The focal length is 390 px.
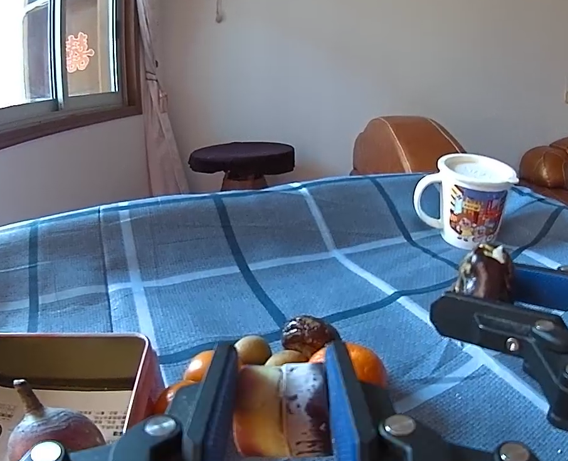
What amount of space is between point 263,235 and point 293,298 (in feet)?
0.324

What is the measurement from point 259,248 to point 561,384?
0.333 m

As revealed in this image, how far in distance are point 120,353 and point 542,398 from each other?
0.881 ft

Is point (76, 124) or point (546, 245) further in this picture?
point (76, 124)

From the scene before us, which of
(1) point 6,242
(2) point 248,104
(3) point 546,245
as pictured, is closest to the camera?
(1) point 6,242

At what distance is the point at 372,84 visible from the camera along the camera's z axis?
7.541ft

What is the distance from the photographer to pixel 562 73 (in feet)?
6.773

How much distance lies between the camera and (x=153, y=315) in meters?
0.294

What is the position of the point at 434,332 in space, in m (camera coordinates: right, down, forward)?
(0.116, 0.077, 0.271)

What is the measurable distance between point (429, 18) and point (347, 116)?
2.925 ft

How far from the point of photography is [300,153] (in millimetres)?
2511

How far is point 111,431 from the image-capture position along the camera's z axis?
18.3 centimetres

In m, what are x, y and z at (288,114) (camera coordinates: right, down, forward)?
(0.027, -0.760, 2.428)

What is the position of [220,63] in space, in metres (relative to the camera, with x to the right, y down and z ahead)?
(-0.415, -1.108, 2.342)

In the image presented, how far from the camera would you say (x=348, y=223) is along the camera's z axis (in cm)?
44.2

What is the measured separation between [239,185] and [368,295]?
1.844 m

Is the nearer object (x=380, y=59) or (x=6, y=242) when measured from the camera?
(x=6, y=242)

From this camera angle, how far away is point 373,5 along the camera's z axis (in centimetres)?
210.9

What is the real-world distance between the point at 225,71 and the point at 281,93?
0.400 m

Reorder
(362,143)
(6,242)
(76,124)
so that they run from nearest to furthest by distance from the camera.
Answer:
(6,242) < (76,124) < (362,143)

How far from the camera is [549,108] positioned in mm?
2167

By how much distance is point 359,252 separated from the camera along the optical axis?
0.415 metres
